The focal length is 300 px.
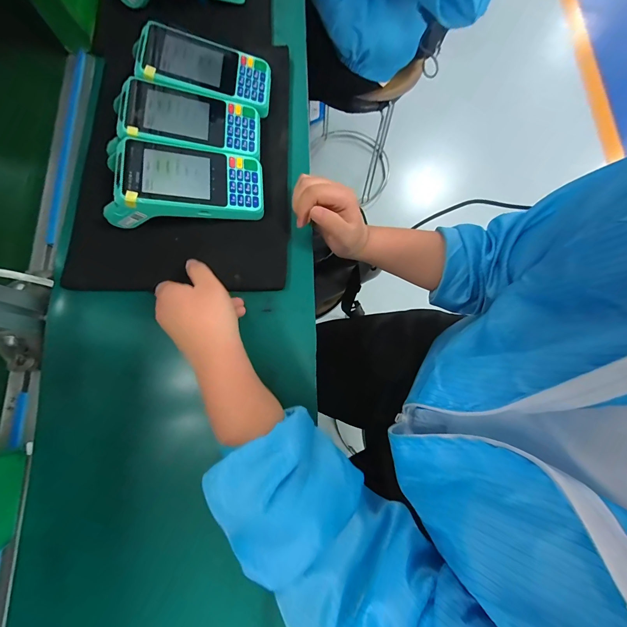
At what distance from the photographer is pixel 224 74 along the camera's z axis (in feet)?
1.206

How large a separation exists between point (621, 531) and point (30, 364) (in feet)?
1.597

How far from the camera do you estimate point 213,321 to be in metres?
0.273

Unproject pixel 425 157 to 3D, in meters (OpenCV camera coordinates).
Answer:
(0.586, -0.821, 1.575)

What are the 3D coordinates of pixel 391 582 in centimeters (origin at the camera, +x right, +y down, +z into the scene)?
(5.1, 17.4, 19.4)

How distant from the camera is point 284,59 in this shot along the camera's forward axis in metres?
0.426

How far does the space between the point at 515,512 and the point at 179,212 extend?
15.20 inches

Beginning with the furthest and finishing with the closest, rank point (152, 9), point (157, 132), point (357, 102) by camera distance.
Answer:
point (357, 102) → point (152, 9) → point (157, 132)

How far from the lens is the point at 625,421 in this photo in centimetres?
16.6

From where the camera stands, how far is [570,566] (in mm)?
153

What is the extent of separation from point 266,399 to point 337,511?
0.326 feet

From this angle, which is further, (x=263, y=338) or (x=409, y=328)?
(x=409, y=328)

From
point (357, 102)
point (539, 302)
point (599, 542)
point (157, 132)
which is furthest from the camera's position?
point (357, 102)

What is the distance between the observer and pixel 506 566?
0.168 meters

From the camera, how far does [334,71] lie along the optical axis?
0.757 m

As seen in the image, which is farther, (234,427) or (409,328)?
(409,328)

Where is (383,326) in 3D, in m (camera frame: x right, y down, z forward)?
(0.122, 0.022, 0.528)

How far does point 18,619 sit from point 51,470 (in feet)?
0.407

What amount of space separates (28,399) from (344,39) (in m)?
0.829

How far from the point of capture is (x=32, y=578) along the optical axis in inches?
11.62

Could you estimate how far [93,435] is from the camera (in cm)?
38.3

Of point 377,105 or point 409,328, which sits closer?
point 409,328

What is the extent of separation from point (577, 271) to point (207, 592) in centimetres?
63.8
